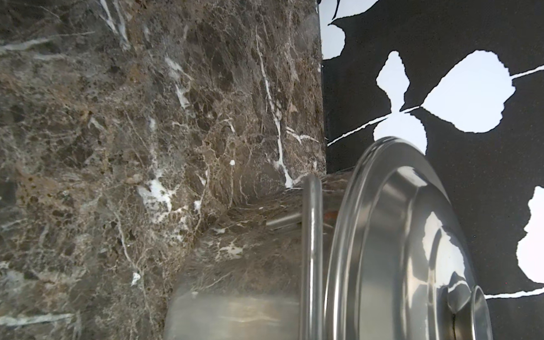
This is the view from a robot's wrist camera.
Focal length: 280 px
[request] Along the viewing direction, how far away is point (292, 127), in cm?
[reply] 37.9 cm
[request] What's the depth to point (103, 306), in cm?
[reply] 18.8 cm
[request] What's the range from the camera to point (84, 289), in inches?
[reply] 7.3 in
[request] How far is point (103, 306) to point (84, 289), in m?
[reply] 0.015 m
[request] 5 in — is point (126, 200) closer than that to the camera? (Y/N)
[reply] N
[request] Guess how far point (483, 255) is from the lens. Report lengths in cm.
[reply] 26.6 cm
